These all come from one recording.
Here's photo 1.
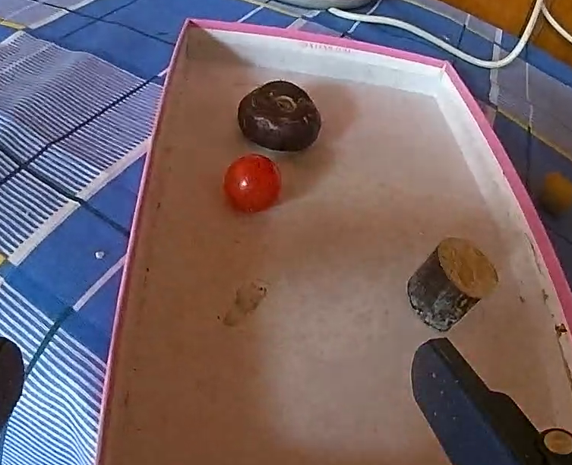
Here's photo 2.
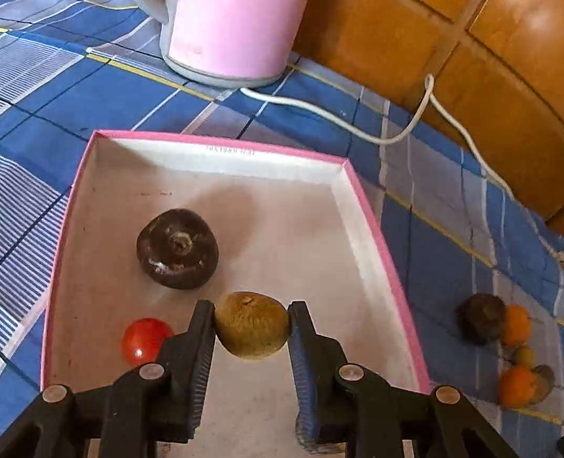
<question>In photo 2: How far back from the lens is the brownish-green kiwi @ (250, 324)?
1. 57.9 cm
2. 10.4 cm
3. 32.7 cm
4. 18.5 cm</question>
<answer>2.</answer>
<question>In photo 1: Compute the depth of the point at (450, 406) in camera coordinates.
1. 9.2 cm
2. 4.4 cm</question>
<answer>1.</answer>
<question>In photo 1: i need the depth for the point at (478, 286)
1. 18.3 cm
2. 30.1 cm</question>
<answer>1.</answer>
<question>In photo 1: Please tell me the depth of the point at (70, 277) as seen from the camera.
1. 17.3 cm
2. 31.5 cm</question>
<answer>1.</answer>
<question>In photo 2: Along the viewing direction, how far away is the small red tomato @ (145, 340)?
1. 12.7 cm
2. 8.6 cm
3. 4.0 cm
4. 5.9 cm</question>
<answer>1.</answer>
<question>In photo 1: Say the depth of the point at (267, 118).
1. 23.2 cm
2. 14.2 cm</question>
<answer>1.</answer>
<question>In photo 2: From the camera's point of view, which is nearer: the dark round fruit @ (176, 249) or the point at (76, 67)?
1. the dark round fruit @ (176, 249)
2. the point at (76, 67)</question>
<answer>1.</answer>
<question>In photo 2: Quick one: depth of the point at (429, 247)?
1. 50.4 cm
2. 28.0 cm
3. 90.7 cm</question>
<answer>2.</answer>
